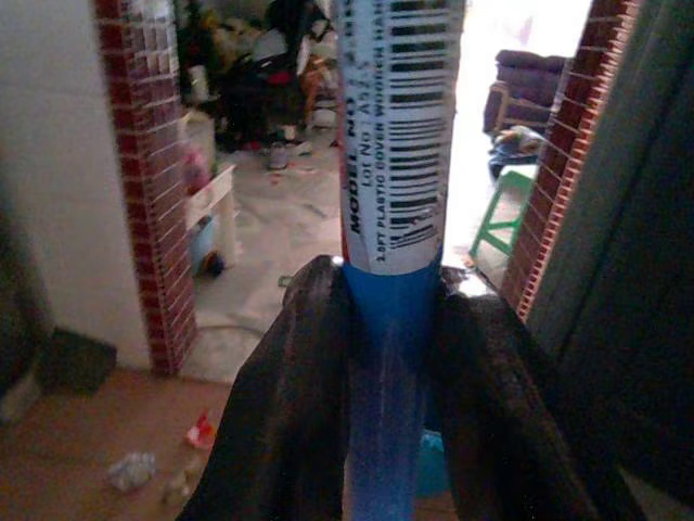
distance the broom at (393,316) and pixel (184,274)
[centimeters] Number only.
114.4
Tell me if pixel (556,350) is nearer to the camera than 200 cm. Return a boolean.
true
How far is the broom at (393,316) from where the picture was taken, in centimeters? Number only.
7.9
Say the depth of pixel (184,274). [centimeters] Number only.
113.9
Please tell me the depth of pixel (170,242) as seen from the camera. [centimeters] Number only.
103.0
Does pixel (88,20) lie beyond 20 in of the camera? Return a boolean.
true
